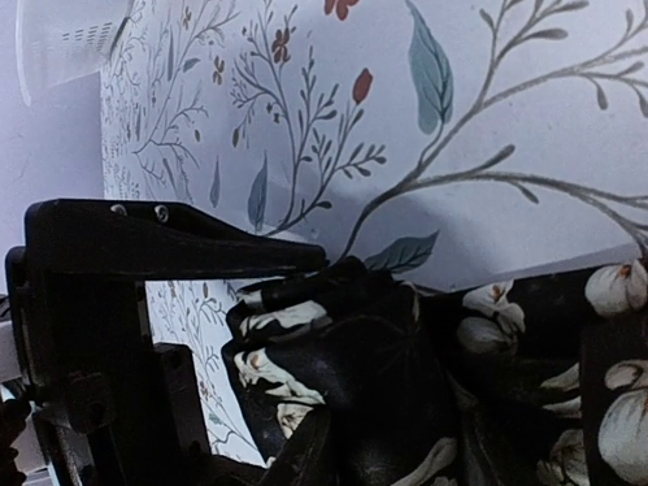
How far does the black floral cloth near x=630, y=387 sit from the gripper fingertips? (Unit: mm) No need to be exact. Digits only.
57
